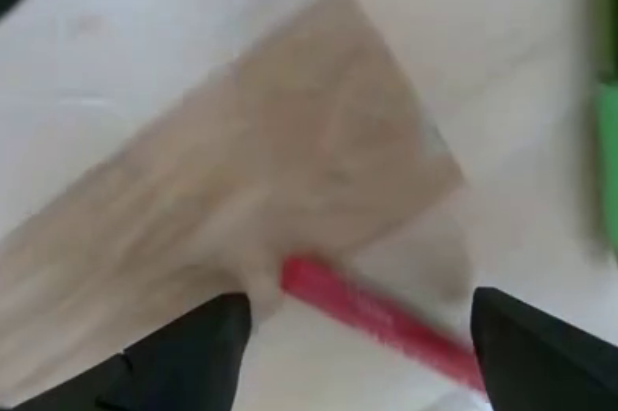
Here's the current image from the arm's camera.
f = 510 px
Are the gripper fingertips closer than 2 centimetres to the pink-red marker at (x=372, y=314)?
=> yes
